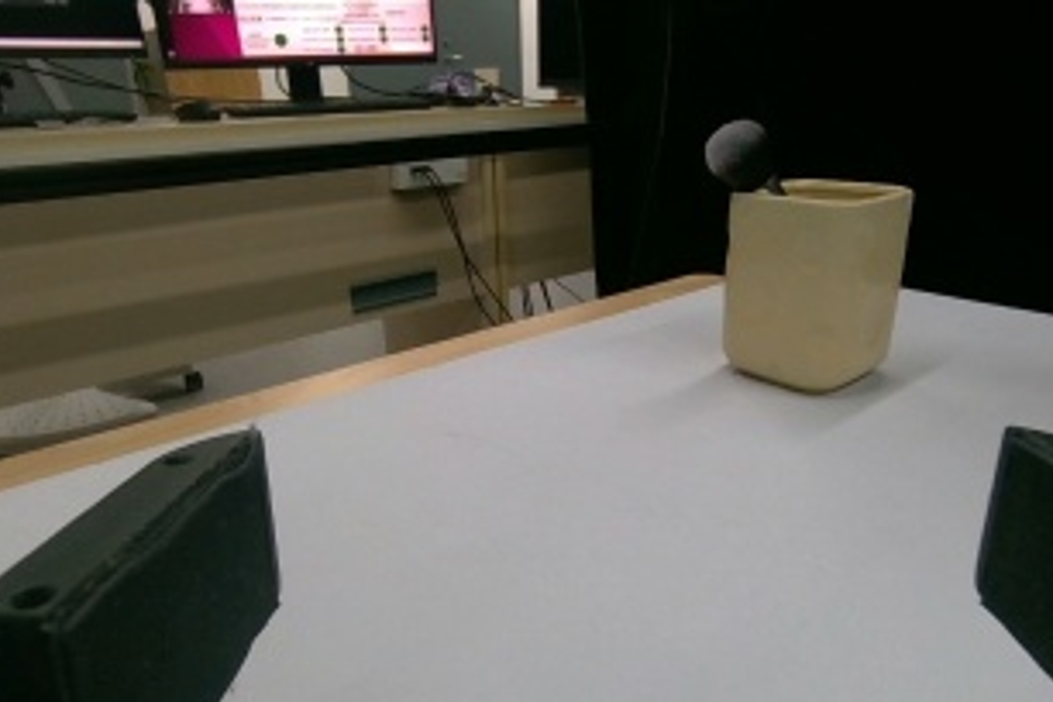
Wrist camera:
- Assuming the monitor at (x=252, y=43) stays put, should the cup at (x=820, y=235) be carried down or up in the picture to reach it? Answer in JSON.
- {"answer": "up"}
- Would a person carrying the cup at (x=820, y=235) over to the monitor at (x=252, y=43) have to move it toward the right or the left side of the photo? Answer in JSON.
- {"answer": "left"}
- Is the monitor at (x=252, y=43) a place that the cup at (x=820, y=235) reaches by moving closer to the camera or farther from the camera? Answer in JSON.
- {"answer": "farther"}
- Can you tell me if the cup at (x=820, y=235) is narrow enough for a gripper that opens to 4.8 cm? Answer in JSON.
- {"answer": false}
